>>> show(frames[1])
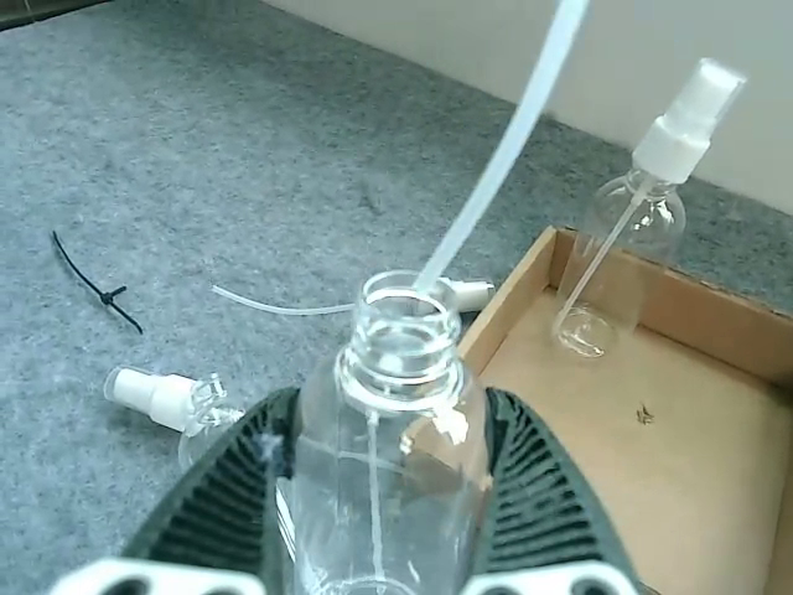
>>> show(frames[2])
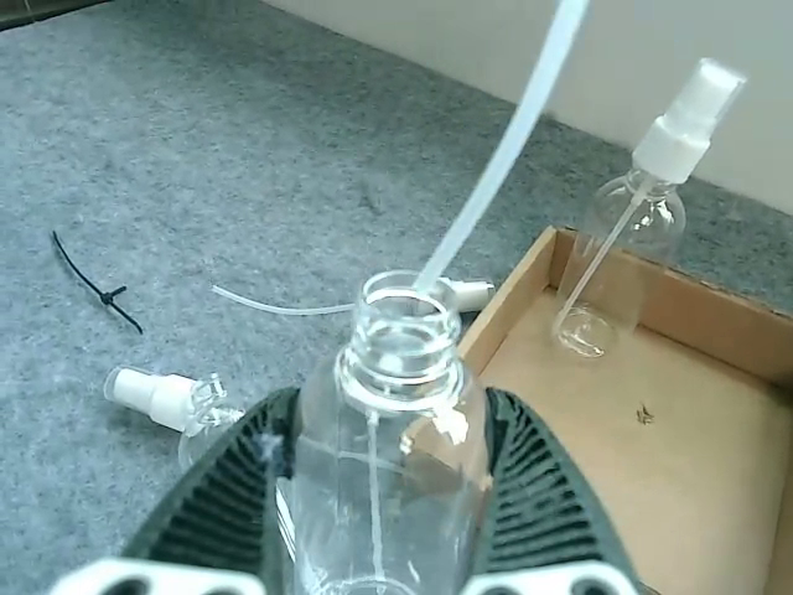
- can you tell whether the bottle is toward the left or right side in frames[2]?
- Right
